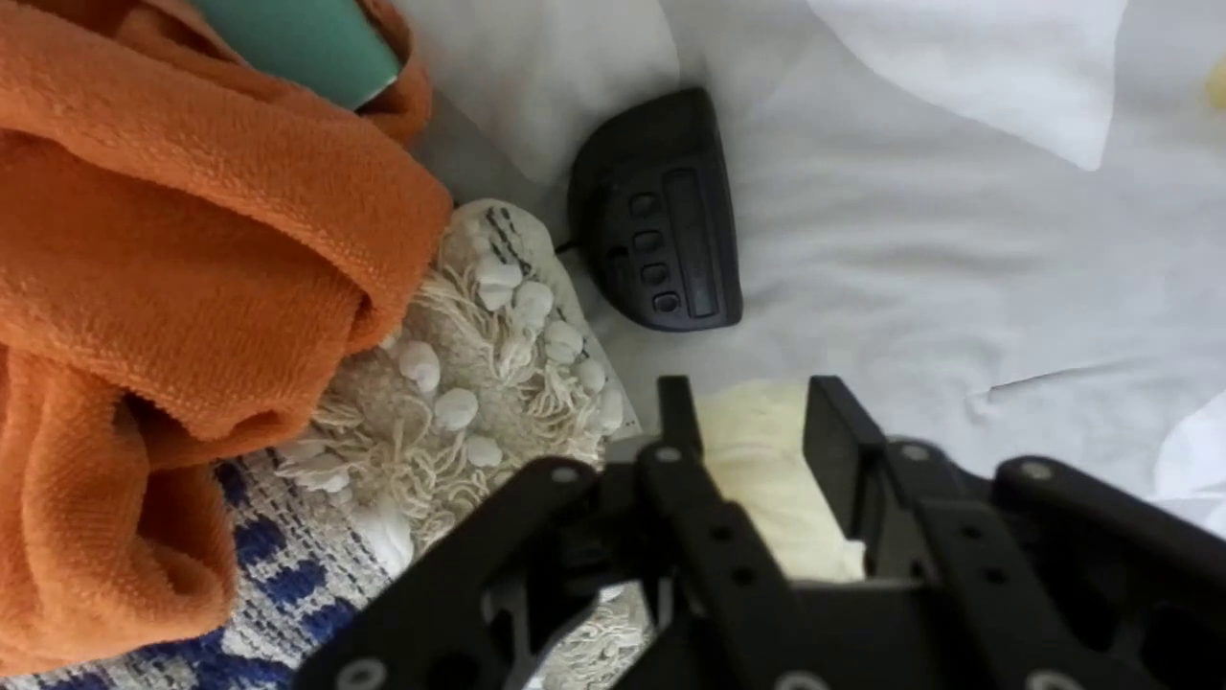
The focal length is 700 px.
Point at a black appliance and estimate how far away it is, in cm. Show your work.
Location: (661, 213)
Edges: (632, 107), (670, 332)
Size in the image = √((670 − 632)² + (332 − 107)²) = 228 px
True size ≈ 9.3 cm
Depth = focal length × true size / size in the image = 700 × 9.3 / 228 = 28.6 cm
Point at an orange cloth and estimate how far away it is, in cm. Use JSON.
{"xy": [155, 270], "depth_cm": 17.7}
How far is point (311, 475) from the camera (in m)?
0.225
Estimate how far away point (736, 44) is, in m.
0.267
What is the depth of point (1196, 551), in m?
0.098
